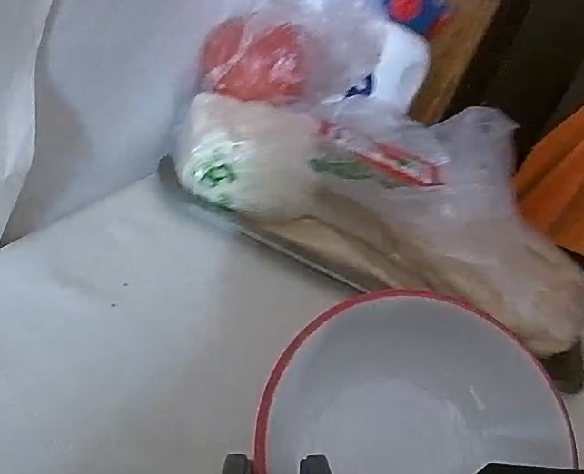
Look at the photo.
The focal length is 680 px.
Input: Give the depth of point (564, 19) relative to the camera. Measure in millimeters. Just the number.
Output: 731
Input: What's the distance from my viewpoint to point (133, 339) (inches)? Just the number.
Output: 11.8
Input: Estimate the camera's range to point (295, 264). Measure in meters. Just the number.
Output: 0.406
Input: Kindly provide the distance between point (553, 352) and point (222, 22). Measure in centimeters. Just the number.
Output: 29.7
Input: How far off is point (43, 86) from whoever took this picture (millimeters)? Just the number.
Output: 299
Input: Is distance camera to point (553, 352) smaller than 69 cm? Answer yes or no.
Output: yes
